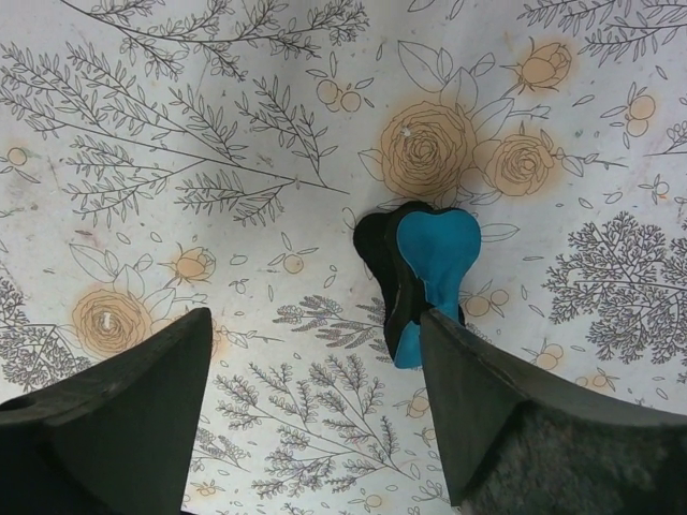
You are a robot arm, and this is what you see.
I want the one farther from the camera, point (463, 171) or point (252, 421).
(A) point (463, 171)
(B) point (252, 421)
-> (B) point (252, 421)
how far point (463, 171) from point (66, 324)
(A) 20 cm
(B) 7 cm
(C) 12 cm
-> (A) 20 cm
Could you estimate how far point (66, 324) is from the camera?
(A) 4 cm
(B) 13 cm
(C) 7 cm
(D) 22 cm
-> (D) 22 cm
Need depth of point (170, 445) from the camera.
(A) 10 cm
(B) 17 cm
-> (A) 10 cm
i need the depth for point (651, 112)
(A) 14 cm
(B) 20 cm
-> (B) 20 cm
How far does point (311, 285) lie from the point of view of this shot?
(A) 13 cm
(B) 38 cm
(C) 22 cm
-> (C) 22 cm
Where along the depth axis is point (254, 157), counting from the camera?
(A) 20 cm
(B) 9 cm
(C) 43 cm
-> (A) 20 cm
I'd like to know the distance between point (170, 445) and point (311, 285).
(A) 12 cm
(B) 8 cm
(C) 5 cm
-> (A) 12 cm
